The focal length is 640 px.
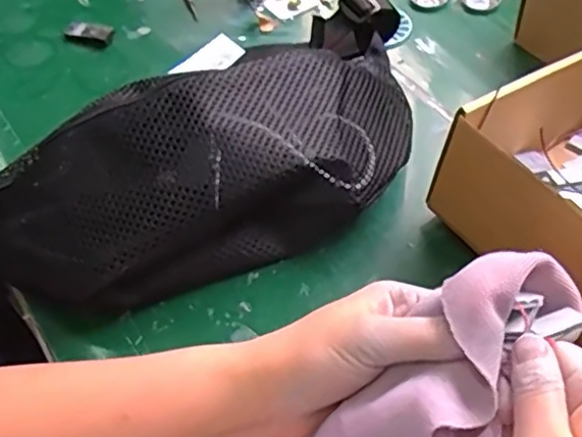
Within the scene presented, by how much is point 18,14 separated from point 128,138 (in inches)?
11.50

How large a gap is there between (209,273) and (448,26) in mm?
317

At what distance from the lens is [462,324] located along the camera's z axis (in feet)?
0.802

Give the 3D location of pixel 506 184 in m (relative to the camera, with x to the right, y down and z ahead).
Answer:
(0.110, -0.016, 0.335)

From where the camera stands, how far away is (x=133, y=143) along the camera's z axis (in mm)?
344

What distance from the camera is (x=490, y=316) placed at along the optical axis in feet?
0.797

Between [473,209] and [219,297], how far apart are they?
152mm

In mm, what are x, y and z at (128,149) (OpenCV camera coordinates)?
(-87, -35, 345)

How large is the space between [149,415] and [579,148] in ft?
1.092

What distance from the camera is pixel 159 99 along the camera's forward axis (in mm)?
346

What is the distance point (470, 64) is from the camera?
0.518m

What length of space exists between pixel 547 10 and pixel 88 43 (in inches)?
13.84

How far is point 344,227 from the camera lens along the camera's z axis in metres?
0.394

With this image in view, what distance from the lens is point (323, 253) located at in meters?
0.388

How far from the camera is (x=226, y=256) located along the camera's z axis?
1.214 ft

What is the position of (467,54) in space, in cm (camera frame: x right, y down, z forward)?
(13.9, -12.7, 52.7)

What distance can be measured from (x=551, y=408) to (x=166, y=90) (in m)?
0.243

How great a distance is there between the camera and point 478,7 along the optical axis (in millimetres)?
562
